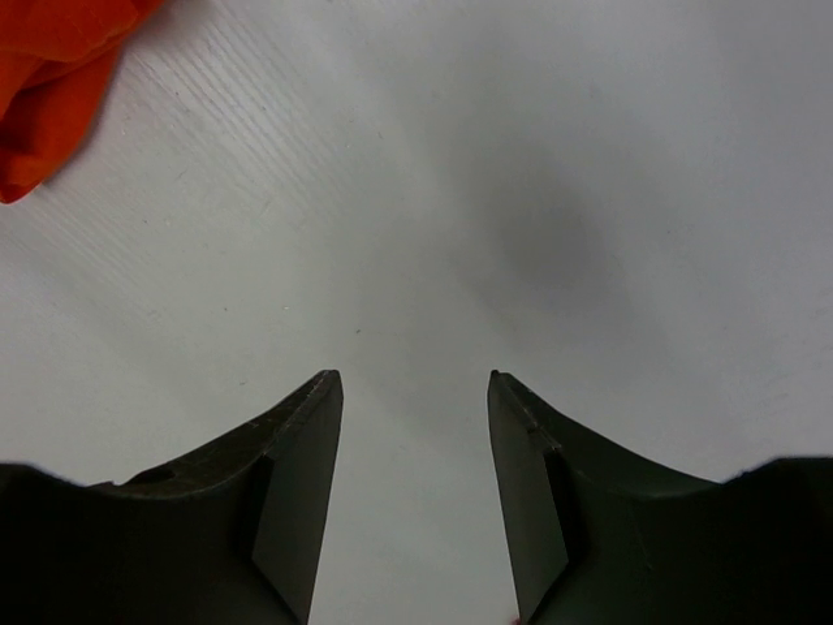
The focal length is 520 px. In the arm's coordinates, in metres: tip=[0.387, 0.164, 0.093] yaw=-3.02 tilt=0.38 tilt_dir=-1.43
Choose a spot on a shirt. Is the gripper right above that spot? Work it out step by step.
Shirt: at (52, 78)
Going straight down, the gripper lands at: (416, 265)
Gap right in the picture ≈ -0.129 m
Gap up in the picture ≈ 0.078 m
Picture right, in the arm's axes = (cos(yaw), sin(yaw)) = (cos(-3.02), sin(-3.02)) = (-0.993, -0.121)
Picture up, in the arm's axes = (-sin(yaw), cos(yaw)) = (0.121, -0.993)
Move = gap right × picture right + gap up × picture up = -0.129 × (-0.993, -0.121) + 0.078 × (0.121, -0.993) = (0.138, -0.062) m
Target = tip + move = (0.387, 0.164) + (0.138, -0.062) = (0.525, 0.102) m
Distance to move = √(0.138² + (-0.062)²) = 0.151 m
Lined up (within 0.02 m)? 0.151 ≥ 0.02, so no
